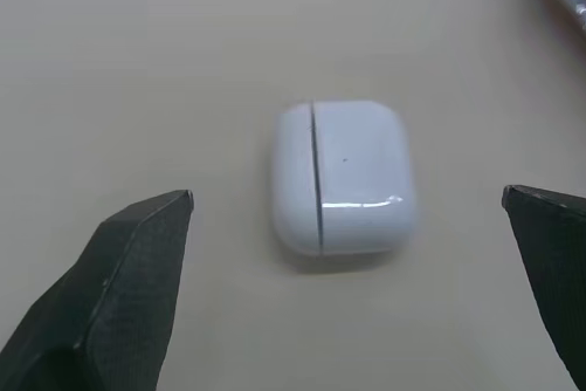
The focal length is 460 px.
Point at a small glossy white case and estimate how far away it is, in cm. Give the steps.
Position in the image: (342, 182)
Opposite edges: (272, 180), (412, 175)
Span in pixels = sqrt((412 - 272)^2 + (180 - 175)^2) = 140 px
True span: about 4.5 cm
Depth = focal length * true span / span in pixels = 460 * 4.5 / 140 = 14.8 cm
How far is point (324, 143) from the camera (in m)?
0.152
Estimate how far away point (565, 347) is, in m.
0.076
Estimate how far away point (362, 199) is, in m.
0.141
